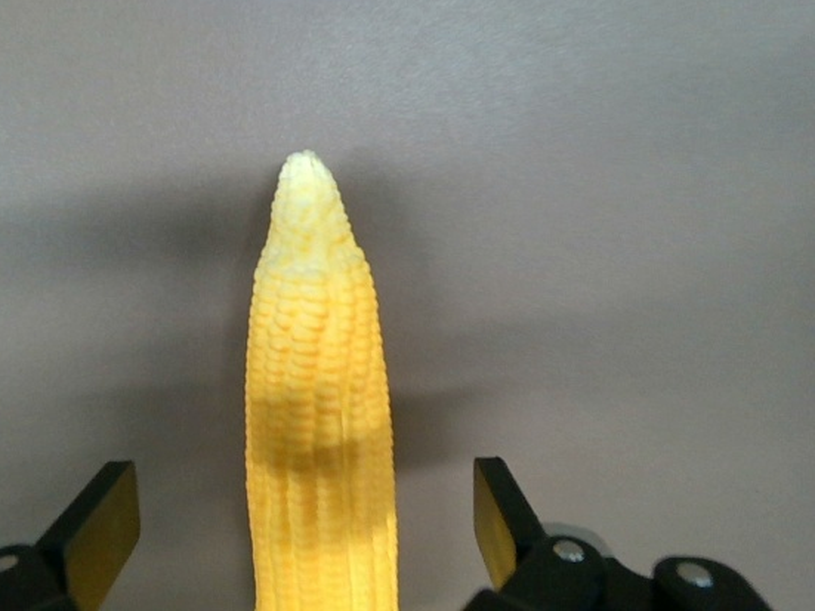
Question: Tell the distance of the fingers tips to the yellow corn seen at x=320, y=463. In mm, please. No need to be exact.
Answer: 4 mm

